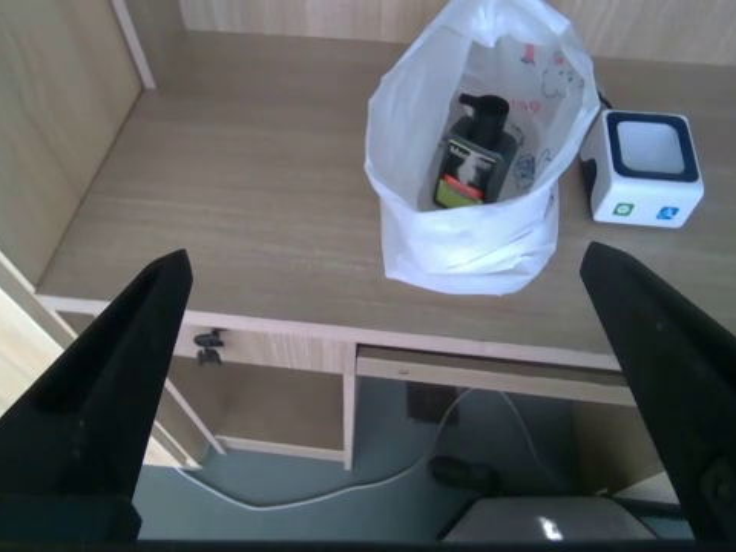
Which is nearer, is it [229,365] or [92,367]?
[92,367]

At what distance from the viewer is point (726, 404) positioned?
85 millimetres

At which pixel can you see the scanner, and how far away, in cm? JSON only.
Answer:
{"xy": [644, 151], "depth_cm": 54.6}

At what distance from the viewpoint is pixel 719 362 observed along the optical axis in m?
0.094

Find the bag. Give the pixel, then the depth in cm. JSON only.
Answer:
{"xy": [476, 169], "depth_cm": 49.8}

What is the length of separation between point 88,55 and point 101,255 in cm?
21.9

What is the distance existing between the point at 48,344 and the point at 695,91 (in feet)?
2.857

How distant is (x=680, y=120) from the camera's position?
1.852 ft

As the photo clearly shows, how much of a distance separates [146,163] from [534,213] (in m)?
0.430

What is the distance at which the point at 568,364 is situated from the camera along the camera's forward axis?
1.605 ft

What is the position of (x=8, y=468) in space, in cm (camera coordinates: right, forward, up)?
(-5.1, 6.9, -2.8)

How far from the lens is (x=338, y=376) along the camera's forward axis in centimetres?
106.3

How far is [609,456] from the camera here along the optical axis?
0.982m

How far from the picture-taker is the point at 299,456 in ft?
3.538

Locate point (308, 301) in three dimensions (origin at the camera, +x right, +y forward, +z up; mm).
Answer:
(-58, 487, -25)

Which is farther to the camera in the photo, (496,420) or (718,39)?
(496,420)

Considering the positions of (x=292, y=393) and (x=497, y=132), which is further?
(x=292, y=393)

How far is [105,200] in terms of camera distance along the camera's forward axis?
546 millimetres

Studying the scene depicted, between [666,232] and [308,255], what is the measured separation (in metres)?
0.381
